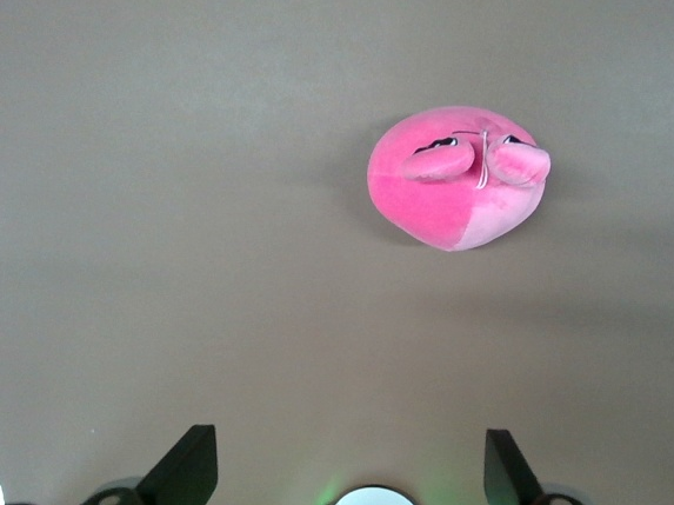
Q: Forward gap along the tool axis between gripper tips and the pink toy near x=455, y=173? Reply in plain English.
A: 22.2 cm in the pointing direction.
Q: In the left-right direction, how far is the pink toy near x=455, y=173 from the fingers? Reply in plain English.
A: About 7.2 cm right, I think.
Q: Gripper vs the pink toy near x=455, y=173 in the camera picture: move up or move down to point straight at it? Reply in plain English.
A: Up in the wrist-cam view.
